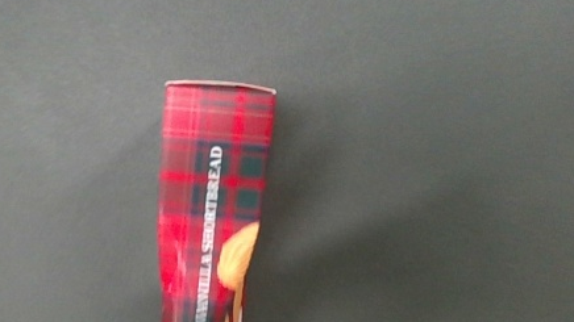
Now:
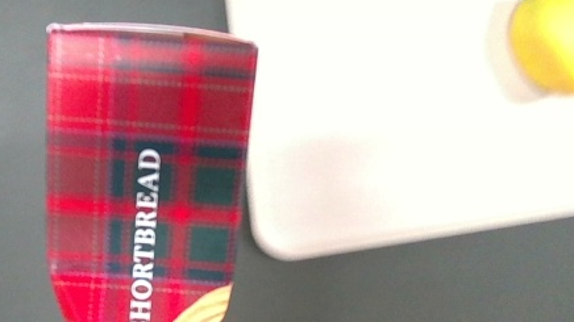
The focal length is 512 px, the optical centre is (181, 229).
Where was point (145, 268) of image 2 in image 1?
moved
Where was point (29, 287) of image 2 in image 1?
[468, 159]
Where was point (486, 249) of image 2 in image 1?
out of view
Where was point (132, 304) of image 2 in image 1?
moved
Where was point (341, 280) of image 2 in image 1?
out of view
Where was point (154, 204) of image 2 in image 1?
moved
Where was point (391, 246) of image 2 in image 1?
out of view
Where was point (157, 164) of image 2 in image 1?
moved
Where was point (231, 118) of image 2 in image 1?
moved
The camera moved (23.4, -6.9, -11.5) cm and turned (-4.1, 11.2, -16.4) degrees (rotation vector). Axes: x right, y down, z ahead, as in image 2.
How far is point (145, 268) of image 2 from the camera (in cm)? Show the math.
In image 1: it moved, so can't triangulate
Depth ≈ 11.1 cm
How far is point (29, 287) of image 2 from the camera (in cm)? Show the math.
In image 1: (468, 159)
Lens distortion: small
With the camera's turn undone = (468, 159) rotated by (4.1, -11.2, 16.4) degrees = (363, 193)
Disparity in x = 363 − 29 = 334 px
Pixels from centre = 363 − 181 = 182 px
Depth = (focal length × move right − pixels from centre × move ahead) / disparity = (512 × 23.4 − 182 × (-11.5)) / 334 = (11980.8 − (-2093)) / 334 = 14073.8 / 334 = 42.1 cm
